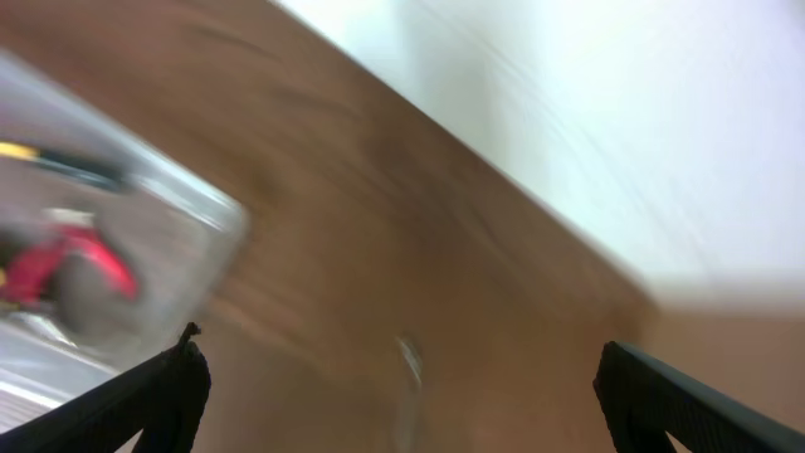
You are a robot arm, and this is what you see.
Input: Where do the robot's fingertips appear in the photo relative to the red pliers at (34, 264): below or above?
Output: The robot's fingertips appear below the red pliers at (34, 264) in the photo.
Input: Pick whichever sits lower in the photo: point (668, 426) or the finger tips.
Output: In the photo, point (668, 426) appears lower than the finger tips.
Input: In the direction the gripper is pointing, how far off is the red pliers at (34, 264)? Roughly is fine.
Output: It's 23cm.
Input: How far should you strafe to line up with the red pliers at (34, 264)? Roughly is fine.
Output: Best guess: 32cm left.
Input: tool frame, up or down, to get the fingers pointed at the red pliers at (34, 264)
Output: It's down in the gripper's frame.
